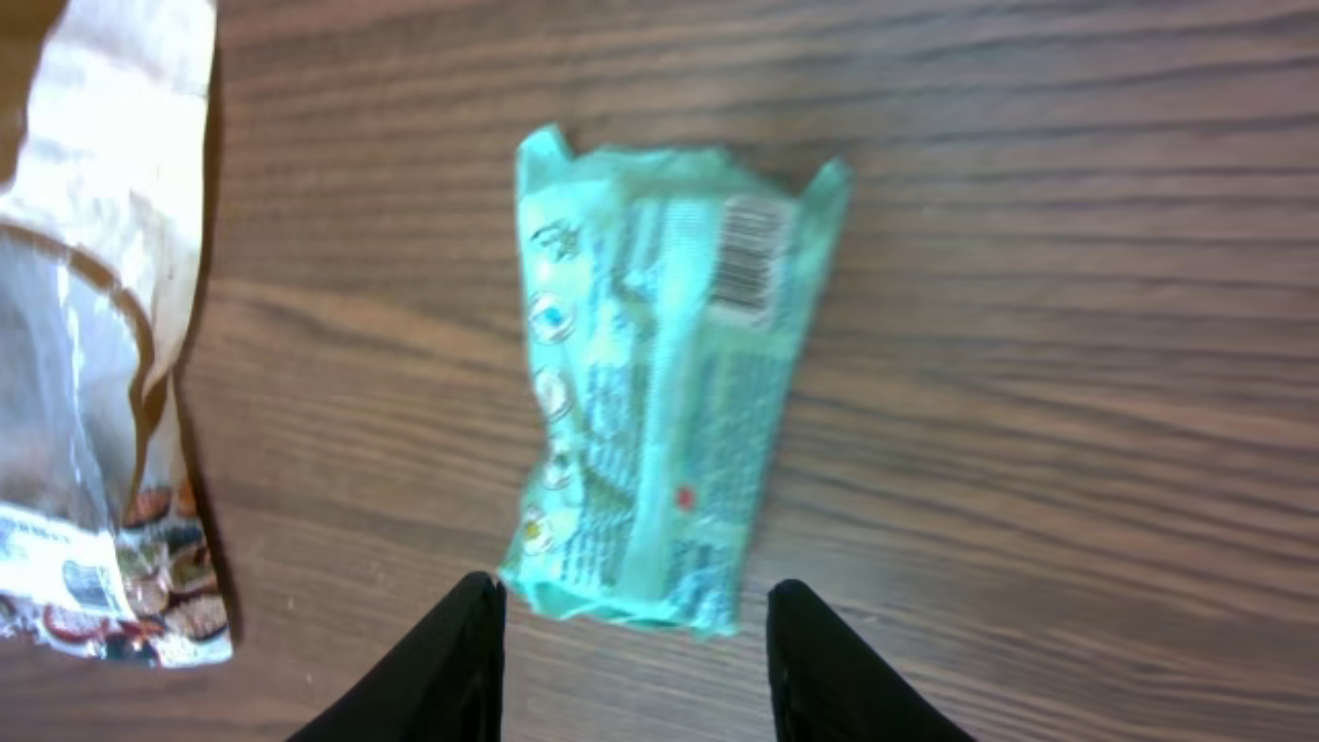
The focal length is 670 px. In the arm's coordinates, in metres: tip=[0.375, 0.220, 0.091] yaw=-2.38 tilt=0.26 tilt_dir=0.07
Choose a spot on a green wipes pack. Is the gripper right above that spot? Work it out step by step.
Green wipes pack: at (674, 254)
Going straight down, the gripper lands at: (710, 443)
Gap right in the image ≈ -0.009 m
Gap up in the image ≈ 0.044 m
Image right, in the arm's axes = (cos(yaw), sin(yaw)) = (cos(-2.38), sin(-2.38)) = (-0.724, -0.690)
Image up, in the arm's axes = (-sin(yaw), cos(yaw)) = (0.690, -0.724)
Move = gap right × image right + gap up × image up = -0.009 × (-0.724, -0.690) + 0.044 × (0.690, -0.724) = (0.037, -0.026) m
Target = tip + move = (0.375, 0.220) + (0.037, -0.026) = (0.412, 0.194) m
Distance to move = √(0.037² + (-0.026)²) = 0.045 m
Lined up (within 0.02 m)? 0.045 ≥ 0.02, so no
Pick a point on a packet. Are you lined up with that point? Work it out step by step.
Packet: at (108, 569)
Going straight down, the gripper lands at: (710, 443)
Gap right in the image ≈ -0.195 m
Gap up in the image ≈ -0.063 m
Image right, in the arm's axes = (cos(yaw), sin(yaw)) = (cos(-2.38), sin(-2.38)) = (-0.724, -0.690)
Image up, in the arm's axes = (-sin(yaw), cos(yaw)) = (0.690, -0.724)
Move = gap right × image right + gap up × image up = -0.195 × (-0.724, -0.690) + (-0.063) × (0.690, -0.724) = (0.098, 0.180) m
Target = tip + move = (0.375, 0.220) + (0.098, 0.180) = (0.473, 0.400) m
Distance to move = √(0.098² + 0.180²) = 0.205 m
Lined up (within 0.02 m)? 0.205 ≥ 0.02, so no
